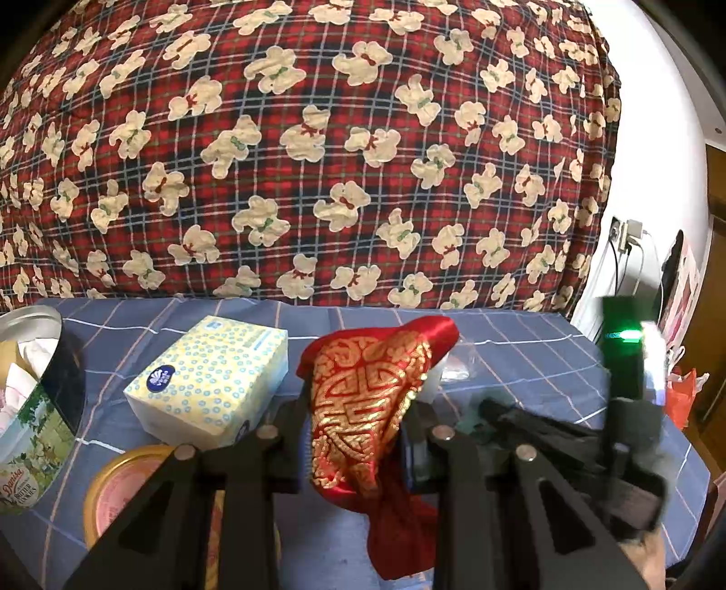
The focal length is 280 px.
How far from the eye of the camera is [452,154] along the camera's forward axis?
1.155 ft

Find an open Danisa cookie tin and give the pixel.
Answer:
[32, 409]

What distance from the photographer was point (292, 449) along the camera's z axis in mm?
72

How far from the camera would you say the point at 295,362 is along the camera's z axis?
0.292 meters

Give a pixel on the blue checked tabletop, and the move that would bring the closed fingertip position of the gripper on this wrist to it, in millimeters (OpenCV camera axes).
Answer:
[522,363], offset (246, 43, 219)

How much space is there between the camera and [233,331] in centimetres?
23.4

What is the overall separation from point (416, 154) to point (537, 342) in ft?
1.224

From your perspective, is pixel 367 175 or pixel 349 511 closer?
pixel 349 511

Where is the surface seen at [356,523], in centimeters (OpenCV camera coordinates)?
(0.1, 14.0, 14.4)

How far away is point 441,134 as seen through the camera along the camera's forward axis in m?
0.331

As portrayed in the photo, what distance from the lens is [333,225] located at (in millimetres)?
369

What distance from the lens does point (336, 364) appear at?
0.323 ft

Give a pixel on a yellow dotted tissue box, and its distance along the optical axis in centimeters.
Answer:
(213, 377), 17.7 centimeters

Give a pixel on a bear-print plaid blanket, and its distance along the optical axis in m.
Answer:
(318, 136), 0.298 m

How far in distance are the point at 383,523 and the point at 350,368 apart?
0.059m

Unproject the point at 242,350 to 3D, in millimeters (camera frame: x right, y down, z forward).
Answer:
(-91, 32, 210)

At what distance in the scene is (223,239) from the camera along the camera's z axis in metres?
0.338

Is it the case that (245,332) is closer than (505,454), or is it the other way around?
(505,454)

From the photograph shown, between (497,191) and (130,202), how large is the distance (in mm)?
571

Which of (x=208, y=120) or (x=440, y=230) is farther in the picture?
(x=440, y=230)

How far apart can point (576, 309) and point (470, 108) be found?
23.82 inches
